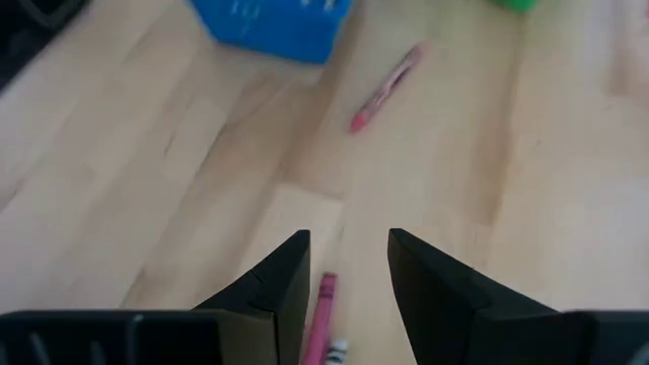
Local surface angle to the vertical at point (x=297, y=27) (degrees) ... 10
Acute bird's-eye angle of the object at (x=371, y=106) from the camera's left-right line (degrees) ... 54
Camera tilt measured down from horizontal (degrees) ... 66
